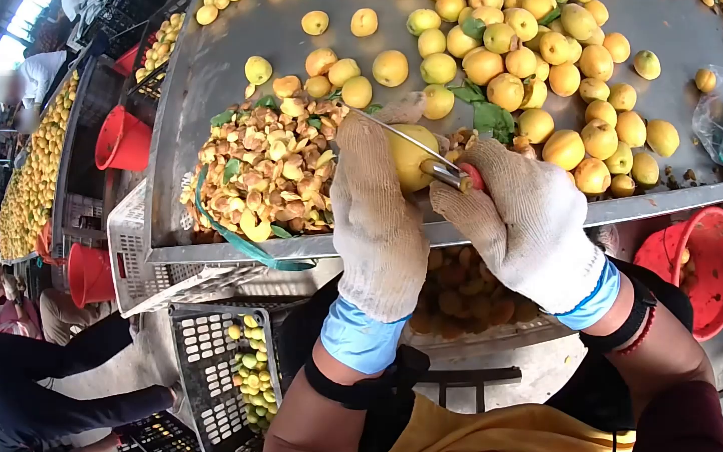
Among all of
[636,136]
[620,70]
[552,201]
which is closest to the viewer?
[552,201]

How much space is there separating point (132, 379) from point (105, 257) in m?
0.737

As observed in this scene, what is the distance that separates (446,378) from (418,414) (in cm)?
40.8

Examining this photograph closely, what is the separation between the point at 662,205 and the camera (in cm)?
23.8

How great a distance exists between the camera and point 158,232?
0.501m

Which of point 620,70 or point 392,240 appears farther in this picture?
point 620,70

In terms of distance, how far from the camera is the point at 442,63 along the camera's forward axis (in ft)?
1.175

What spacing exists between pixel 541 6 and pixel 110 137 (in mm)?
1661

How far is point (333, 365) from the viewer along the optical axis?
22.8 cm

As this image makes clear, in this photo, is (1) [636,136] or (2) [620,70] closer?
(1) [636,136]

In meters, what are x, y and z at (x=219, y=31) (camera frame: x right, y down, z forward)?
(-0.348, -0.448, 0.568)

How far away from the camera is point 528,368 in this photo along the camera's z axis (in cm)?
67.4

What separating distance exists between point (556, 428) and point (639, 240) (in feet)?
2.161

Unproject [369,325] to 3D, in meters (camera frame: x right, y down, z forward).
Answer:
(0.005, 0.068, 0.203)

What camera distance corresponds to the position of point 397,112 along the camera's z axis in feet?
0.672

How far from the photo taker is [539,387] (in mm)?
653

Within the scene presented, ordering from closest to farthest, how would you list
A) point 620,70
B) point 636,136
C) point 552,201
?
point 552,201
point 636,136
point 620,70

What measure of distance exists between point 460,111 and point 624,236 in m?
0.653

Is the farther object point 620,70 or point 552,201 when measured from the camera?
point 620,70

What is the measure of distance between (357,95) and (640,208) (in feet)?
1.302

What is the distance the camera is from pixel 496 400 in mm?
684

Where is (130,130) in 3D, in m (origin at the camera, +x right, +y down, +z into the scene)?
(-1.130, -0.431, 1.127)

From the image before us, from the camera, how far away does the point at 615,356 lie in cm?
17.7
